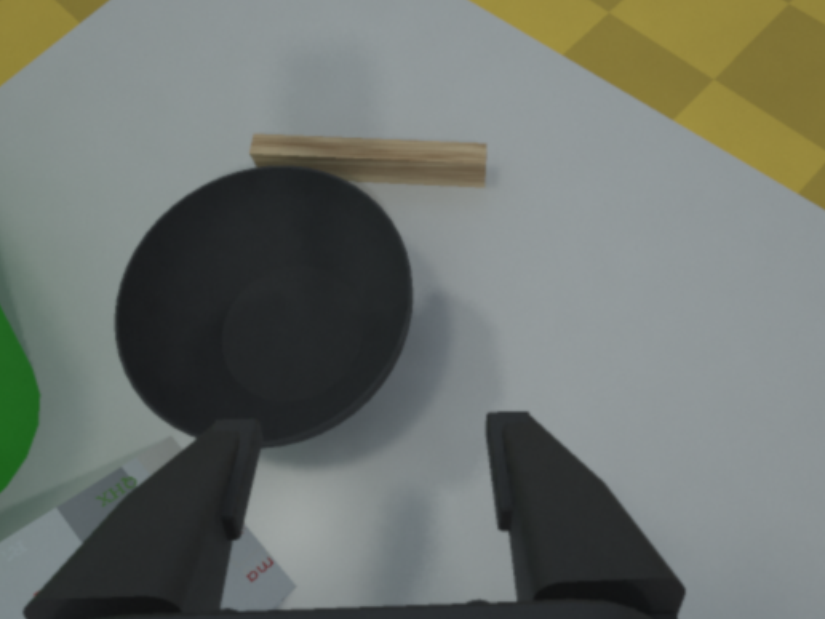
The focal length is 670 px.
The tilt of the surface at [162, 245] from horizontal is 80 degrees.
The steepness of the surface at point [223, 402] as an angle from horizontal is 47 degrees.
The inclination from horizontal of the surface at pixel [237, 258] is 47 degrees.
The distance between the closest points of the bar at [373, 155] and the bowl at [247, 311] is 2.2cm.
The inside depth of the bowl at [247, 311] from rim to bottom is 3.8cm.
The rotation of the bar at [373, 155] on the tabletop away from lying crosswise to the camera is 6 degrees.
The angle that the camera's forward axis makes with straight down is 21 degrees.
